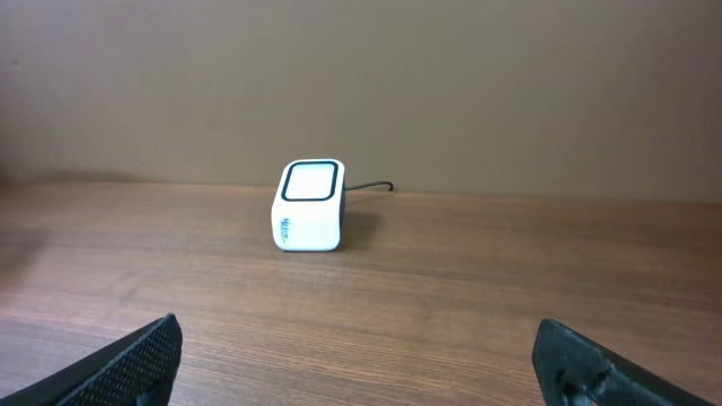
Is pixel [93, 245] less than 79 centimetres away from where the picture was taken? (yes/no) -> Yes
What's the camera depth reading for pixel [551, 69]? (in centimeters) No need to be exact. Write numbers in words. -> Fifty-one centimetres
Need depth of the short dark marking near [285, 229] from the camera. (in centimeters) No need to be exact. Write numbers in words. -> Forty-seven centimetres
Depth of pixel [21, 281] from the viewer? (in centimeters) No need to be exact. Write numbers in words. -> Forty-seven centimetres
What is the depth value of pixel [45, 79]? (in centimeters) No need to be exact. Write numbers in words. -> Seventy-three centimetres
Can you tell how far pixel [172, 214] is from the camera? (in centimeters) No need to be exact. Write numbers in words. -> Sixty-two centimetres
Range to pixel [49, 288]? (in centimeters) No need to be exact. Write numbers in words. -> Forty-five centimetres
